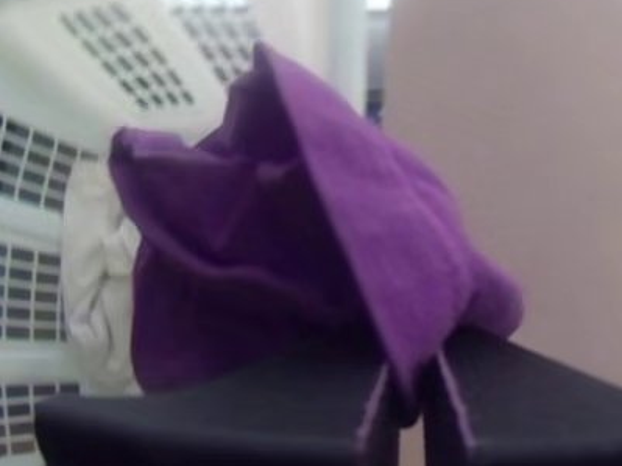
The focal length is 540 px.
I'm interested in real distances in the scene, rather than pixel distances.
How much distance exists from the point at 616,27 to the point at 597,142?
0.102m

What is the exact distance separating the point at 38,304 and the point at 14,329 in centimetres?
4.4

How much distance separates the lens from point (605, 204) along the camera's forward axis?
0.317m

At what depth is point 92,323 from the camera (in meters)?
0.574

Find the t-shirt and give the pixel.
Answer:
(306, 234)

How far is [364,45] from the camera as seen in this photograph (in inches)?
13.02

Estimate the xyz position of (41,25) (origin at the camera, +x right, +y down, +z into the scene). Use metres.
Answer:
(-0.276, -0.193, 0.458)

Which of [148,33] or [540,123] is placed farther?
[148,33]

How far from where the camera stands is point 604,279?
309 mm

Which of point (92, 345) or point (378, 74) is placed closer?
point (378, 74)

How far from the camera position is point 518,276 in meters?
0.318

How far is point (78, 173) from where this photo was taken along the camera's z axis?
0.593 m

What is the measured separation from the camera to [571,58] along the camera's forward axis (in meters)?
0.338

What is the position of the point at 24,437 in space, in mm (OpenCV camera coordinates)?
(-321, 224, 499)

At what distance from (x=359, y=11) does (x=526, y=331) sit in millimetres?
234

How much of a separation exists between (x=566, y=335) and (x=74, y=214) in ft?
1.724

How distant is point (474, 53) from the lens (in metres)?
0.348
